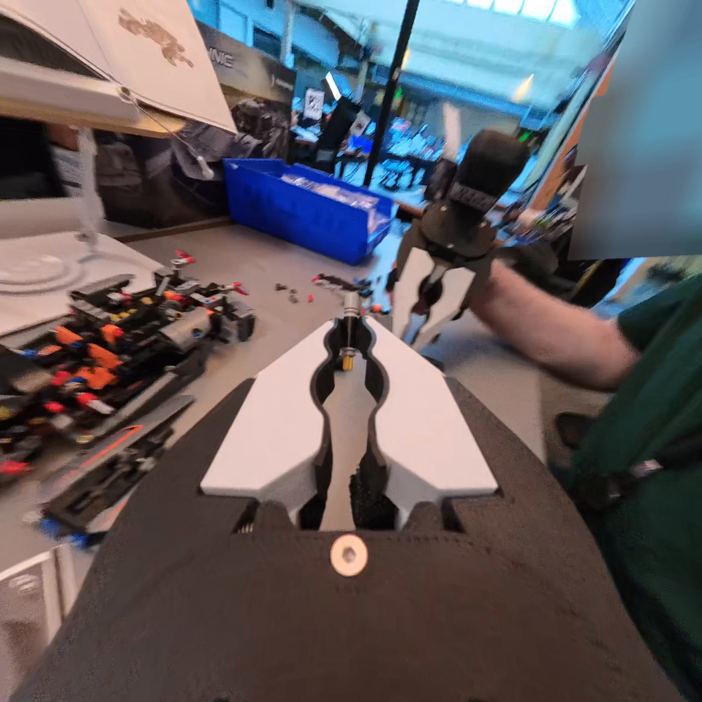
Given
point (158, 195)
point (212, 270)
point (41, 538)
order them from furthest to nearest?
point (158, 195)
point (212, 270)
point (41, 538)

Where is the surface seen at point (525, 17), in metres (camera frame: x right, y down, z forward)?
(2.645, -5.044, 4.452)

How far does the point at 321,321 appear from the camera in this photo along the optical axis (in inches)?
15.06

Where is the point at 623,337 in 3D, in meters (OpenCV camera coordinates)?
(0.352, -0.018, 0.380)

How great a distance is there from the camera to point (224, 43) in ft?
1.444

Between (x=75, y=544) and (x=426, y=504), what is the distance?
200 mm

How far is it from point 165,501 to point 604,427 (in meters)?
0.384

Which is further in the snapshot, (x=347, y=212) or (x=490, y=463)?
(x=347, y=212)

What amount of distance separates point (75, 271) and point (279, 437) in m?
0.388

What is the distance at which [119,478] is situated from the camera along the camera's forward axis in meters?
0.170

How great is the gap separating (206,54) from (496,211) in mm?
2439

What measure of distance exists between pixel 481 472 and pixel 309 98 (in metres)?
4.820

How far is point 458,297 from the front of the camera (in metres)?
0.275

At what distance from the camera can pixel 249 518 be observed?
0.197 feet

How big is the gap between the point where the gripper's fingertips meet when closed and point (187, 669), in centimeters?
12.9

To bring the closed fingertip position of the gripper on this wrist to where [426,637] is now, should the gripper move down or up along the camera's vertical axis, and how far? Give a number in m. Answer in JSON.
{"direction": "down", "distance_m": 0.055}

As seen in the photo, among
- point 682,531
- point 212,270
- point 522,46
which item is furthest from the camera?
point 522,46

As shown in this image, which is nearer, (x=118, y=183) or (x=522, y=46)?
(x=118, y=183)

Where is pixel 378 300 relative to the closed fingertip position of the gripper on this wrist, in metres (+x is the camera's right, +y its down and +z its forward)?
(0.044, -0.065, 0.320)

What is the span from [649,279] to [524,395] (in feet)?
14.712

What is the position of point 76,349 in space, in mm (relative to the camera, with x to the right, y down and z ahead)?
(-197, -1, 212)

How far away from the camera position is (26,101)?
0.218 metres

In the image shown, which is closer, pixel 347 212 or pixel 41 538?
pixel 41 538

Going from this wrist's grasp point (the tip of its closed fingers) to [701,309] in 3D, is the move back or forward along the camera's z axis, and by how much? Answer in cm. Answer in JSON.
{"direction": "forward", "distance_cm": 13.2}

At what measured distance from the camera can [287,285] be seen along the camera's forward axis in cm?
43.5

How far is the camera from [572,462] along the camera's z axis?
32.4cm

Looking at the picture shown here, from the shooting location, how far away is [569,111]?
4.649 metres
